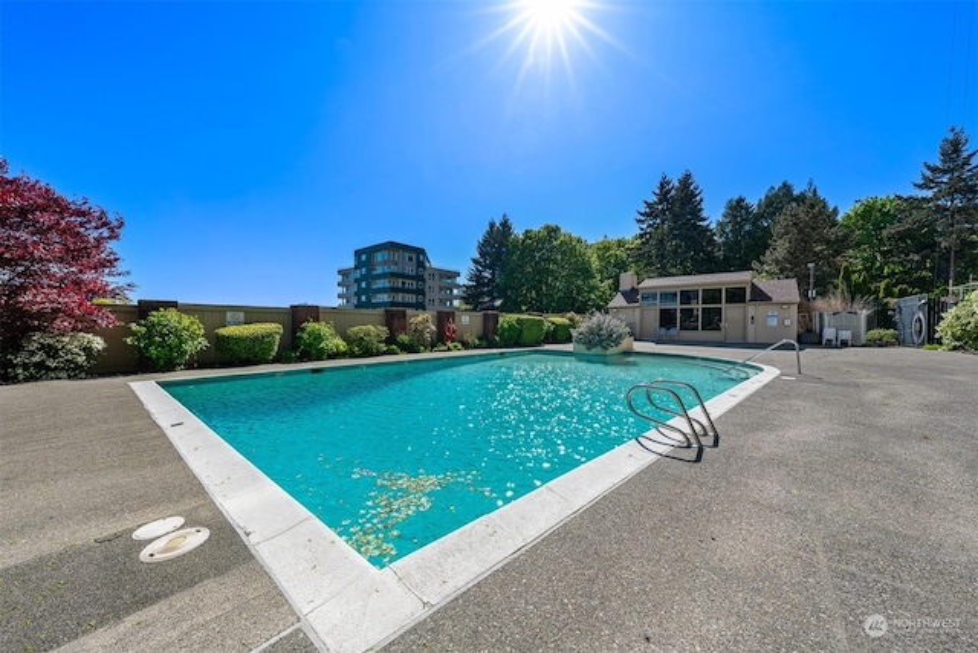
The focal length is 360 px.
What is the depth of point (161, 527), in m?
2.455
